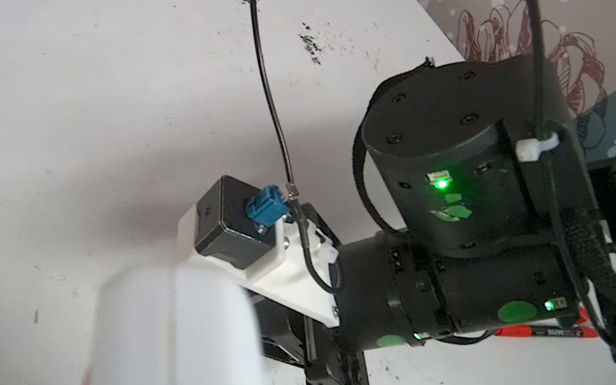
checking depth order, the surface at x=371, y=136 or the surface at x=323, y=37 nearer the camera?
Answer:
The surface at x=371, y=136 is closest.
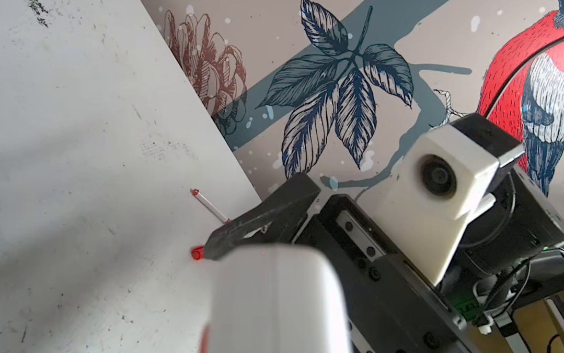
checking depth order, the surface at x=94, y=286 or the surface at x=30, y=26 nearer the camera?
Answer:
The surface at x=94, y=286 is closest.
